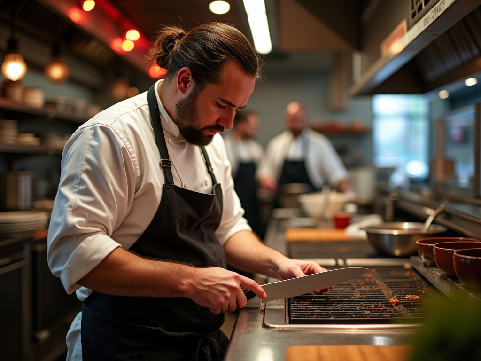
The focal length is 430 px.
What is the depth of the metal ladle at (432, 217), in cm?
166.8
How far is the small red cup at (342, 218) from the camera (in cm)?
252.1
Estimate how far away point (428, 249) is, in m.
1.31
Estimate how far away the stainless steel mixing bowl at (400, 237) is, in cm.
165.3
